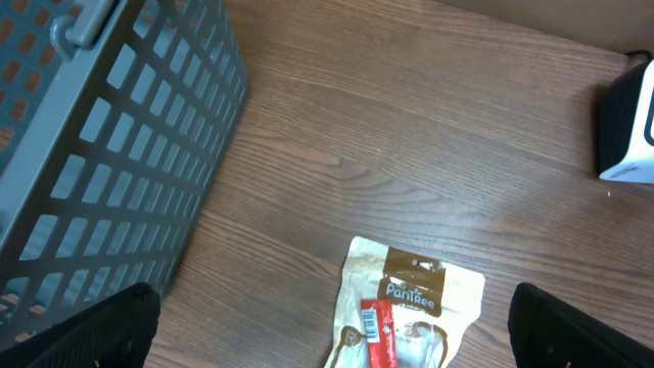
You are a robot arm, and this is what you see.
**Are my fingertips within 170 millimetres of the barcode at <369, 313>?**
No.

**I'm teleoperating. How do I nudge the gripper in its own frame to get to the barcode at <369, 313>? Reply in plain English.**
The hand-frame displacement from the fingertips to the barcode at <369, 313> is 4 centimetres to the right, 21 centimetres down and 19 centimetres forward.

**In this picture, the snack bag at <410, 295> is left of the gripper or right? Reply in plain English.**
Compared with the jaws, the snack bag at <410, 295> is off to the right.

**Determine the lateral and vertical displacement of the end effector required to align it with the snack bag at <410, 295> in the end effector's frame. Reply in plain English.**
Aligning the claw with the snack bag at <410, 295> in the tool frame takes 9 centimetres to the right and 20 centimetres down.

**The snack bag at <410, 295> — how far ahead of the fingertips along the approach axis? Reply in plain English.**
The remaining forward travel before the fingers are even with the snack bag at <410, 295> is 20 centimetres.

